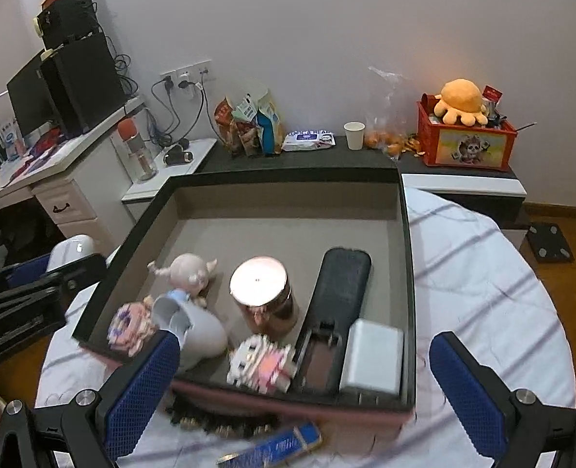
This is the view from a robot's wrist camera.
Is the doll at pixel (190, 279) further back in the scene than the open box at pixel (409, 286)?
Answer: Yes
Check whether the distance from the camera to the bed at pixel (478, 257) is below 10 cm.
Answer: No
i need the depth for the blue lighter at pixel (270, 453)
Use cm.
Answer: 15.5 cm
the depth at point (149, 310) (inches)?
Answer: 9.6 in
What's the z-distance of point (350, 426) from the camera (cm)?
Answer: 16.8 cm
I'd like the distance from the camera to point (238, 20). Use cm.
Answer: 82.7 cm
